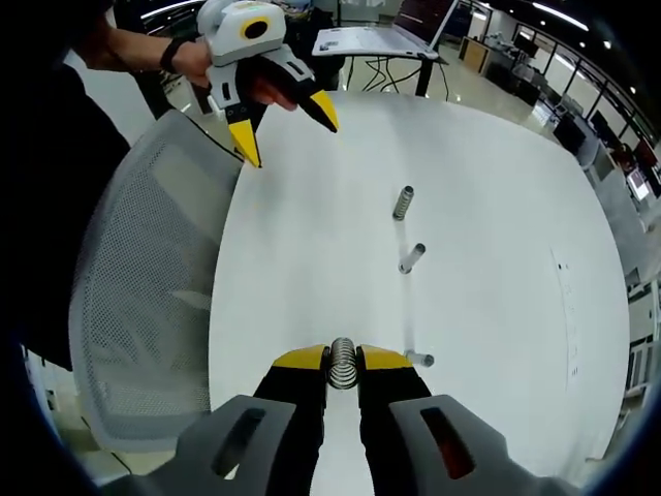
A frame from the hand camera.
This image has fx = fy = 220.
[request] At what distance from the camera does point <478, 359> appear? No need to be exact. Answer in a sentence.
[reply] Measured from the camera, point <478, 359> is 21 centimetres away.
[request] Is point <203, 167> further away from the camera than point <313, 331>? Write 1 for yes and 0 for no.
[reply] 1
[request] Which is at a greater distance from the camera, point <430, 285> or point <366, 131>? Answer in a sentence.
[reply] Given point <430, 285> and point <366, 131>, the farther one from the lens is point <366, 131>.
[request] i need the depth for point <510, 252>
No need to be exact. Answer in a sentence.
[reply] The estimated depth of point <510, 252> from the camera is 27 centimetres.
